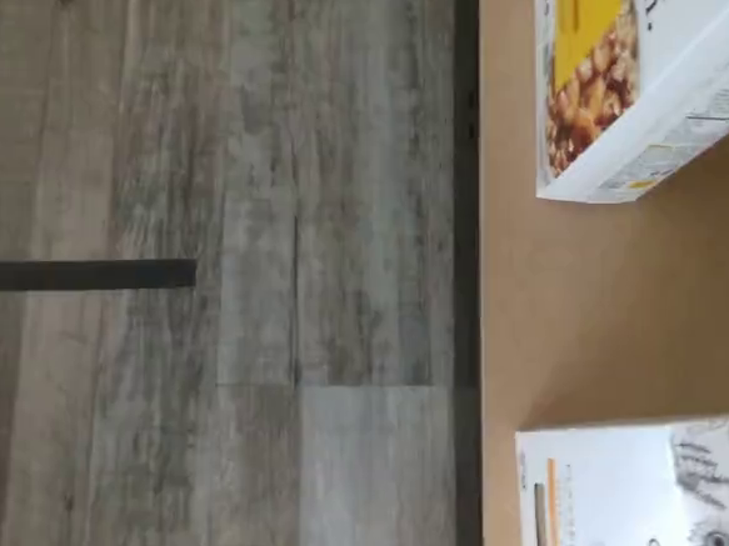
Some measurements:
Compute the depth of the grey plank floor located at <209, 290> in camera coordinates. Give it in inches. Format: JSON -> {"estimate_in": 19.0}
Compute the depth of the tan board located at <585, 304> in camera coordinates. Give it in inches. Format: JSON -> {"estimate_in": 16.7}
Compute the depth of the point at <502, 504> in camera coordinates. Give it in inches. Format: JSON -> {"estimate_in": 15.6}
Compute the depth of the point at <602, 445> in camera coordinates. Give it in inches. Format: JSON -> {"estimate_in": 11.0}
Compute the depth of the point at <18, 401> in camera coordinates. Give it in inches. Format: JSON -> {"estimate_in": 18.0}
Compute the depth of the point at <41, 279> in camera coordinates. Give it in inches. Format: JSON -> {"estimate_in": 18.8}
